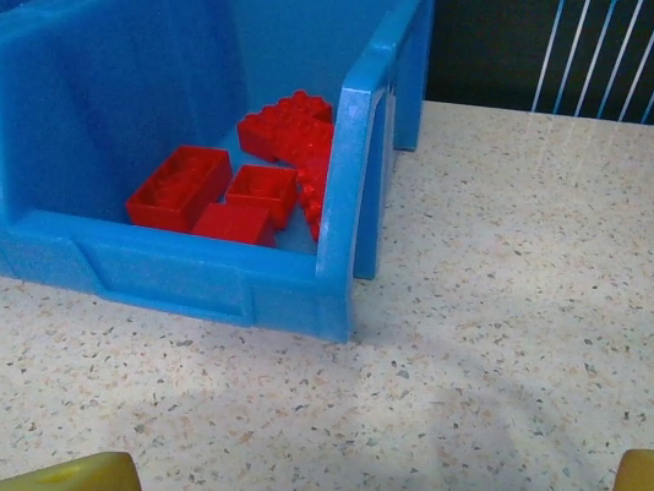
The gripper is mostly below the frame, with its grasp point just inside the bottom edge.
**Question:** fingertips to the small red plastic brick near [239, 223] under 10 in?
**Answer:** Yes

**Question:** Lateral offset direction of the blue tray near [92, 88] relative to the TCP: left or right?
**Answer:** Left

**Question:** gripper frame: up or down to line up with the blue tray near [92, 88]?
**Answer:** Up

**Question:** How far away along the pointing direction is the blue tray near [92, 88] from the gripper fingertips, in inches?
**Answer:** 6.4 in

